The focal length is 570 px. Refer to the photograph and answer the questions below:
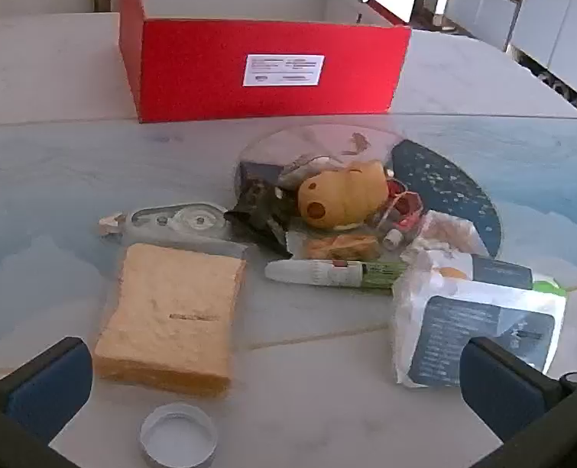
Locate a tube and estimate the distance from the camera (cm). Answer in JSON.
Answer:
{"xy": [331, 273], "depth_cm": 40.0}

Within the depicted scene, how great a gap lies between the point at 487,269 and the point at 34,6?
1355mm

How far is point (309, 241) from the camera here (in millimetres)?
427

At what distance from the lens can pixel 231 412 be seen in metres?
0.319

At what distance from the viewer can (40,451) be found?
7.2 centimetres

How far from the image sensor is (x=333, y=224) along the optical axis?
43.8cm

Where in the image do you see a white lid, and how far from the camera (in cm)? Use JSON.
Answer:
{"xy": [179, 438], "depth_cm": 29.8}

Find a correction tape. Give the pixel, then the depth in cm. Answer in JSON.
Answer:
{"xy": [179, 222], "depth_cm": 41.6}

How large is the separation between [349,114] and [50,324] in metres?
0.400

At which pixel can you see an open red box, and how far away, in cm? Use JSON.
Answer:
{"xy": [264, 64], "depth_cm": 53.6}

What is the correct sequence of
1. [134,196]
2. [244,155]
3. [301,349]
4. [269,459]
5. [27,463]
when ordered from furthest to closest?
[244,155] > [134,196] > [301,349] > [269,459] > [27,463]

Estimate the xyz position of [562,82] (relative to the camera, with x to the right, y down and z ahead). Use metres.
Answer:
(1.384, -0.748, 2.575)

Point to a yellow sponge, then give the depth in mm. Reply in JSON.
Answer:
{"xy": [173, 310], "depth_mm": 338}

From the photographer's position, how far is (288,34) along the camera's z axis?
0.521 m

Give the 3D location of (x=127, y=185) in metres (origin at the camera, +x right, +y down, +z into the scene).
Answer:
(-0.134, -0.040, 0.462)

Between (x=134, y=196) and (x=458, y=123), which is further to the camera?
(x=458, y=123)

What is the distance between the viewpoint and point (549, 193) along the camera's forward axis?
1.853ft

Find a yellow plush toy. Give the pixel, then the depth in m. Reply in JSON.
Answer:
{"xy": [345, 192], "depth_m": 0.432}

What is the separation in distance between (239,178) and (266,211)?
90 mm

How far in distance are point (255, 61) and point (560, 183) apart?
14.08 inches

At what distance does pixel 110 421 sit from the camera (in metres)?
0.299

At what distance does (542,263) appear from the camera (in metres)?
0.471

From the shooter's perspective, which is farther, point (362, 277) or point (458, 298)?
point (362, 277)
